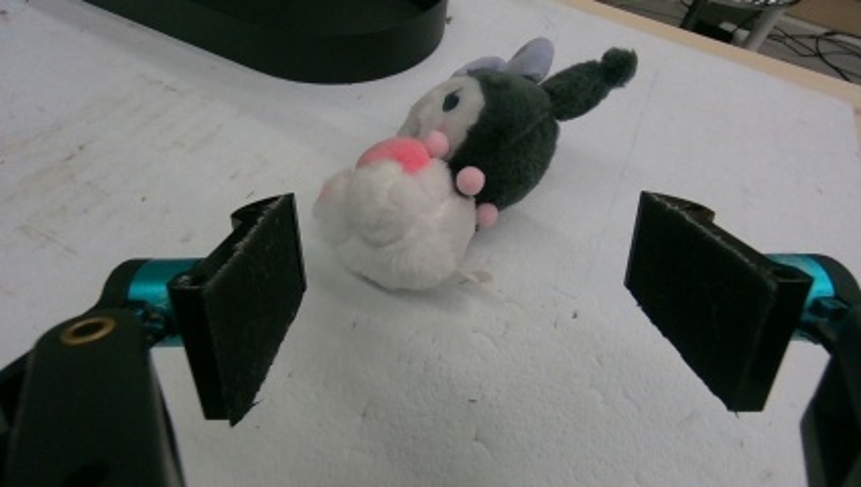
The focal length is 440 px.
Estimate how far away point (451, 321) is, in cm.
17.0
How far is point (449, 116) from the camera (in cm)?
16.0
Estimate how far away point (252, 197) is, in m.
0.197
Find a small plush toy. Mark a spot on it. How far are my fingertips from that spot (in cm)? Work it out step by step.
Where the fingertips would meet: pixel (464, 268), depth ≈ 11.2 cm
Small plush toy: pixel (392, 212), depth ≈ 14.0 cm
Forward = object depth - fingertip depth = 14.0 - 11.2 = 2.8 cm
Right of the fingertips ≈ -2.0 cm
Down from the fingertips ≈ -1.6 cm
Straight-line distance = √(forward² + right² + down²) = √(2.8² + (-2.0)² + (-1.6)²) = 3.8 cm
